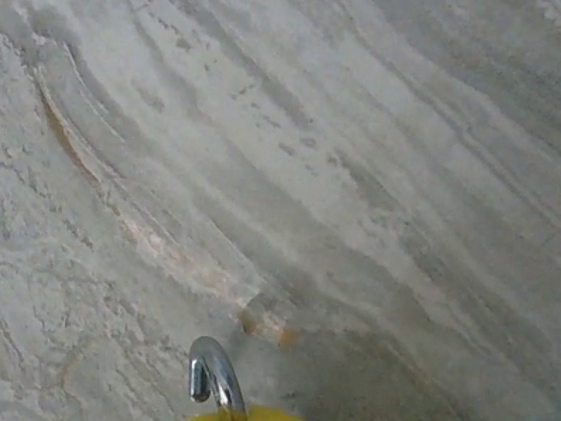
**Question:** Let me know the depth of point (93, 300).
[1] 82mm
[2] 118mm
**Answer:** 2

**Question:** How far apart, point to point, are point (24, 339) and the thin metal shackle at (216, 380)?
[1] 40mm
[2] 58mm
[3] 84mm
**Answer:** 2

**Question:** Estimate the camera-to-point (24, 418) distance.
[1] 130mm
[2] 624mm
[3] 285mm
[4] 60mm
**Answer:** 1

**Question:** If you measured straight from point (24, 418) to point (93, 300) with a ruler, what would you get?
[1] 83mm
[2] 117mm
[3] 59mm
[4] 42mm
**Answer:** 4

